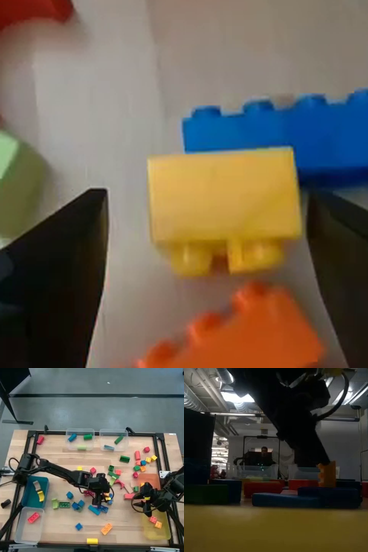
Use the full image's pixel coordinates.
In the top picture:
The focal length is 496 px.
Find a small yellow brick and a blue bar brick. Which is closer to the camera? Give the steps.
Small yellow brick: pixel (223, 203), depth: about 10.6 cm
Blue bar brick: pixel (307, 134), depth: about 14.2 cm
Compare the depths: 10.6 < 14.2
Closer to the camera: small yellow brick
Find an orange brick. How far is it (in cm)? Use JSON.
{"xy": [216, 345], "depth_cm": 12.5}
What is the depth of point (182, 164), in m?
0.109
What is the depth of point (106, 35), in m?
0.194
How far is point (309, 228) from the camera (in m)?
0.105
